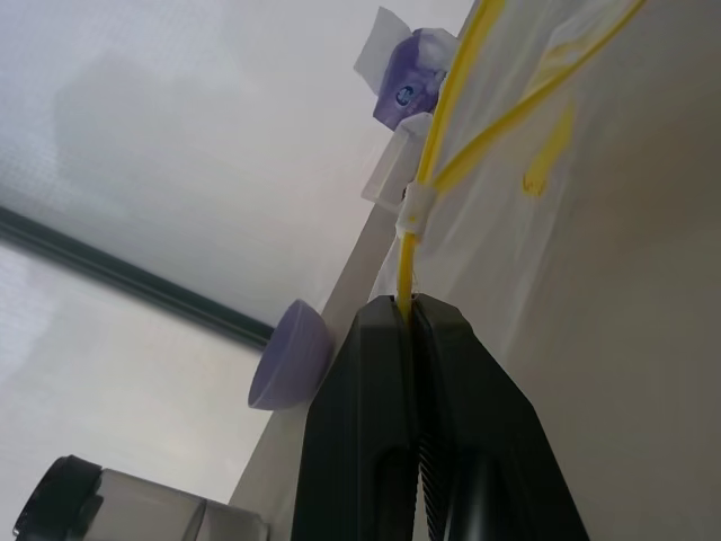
[request] I want to know how far the spot at pixel <21, 354> is from the spot at pixel <297, 49>. In cm, please.
[reply] approximately 72.1 cm
[request] Assess if the spot at pixel <138, 507> is at a larger distance from the camera than the spot at pixel <355, 257>.
[reply] no
[request] Find the depth of the spot at pixel <21, 354>. In cm, please.
[reply] approximately 78.5 cm
[request] Depth reading at the spot at pixel <261, 61>? In cm, please.
[reply] approximately 74.0 cm
[request] What depth does the camera see the spot at pixel <297, 49> at? In cm, please.
[reply] approximately 73.6 cm
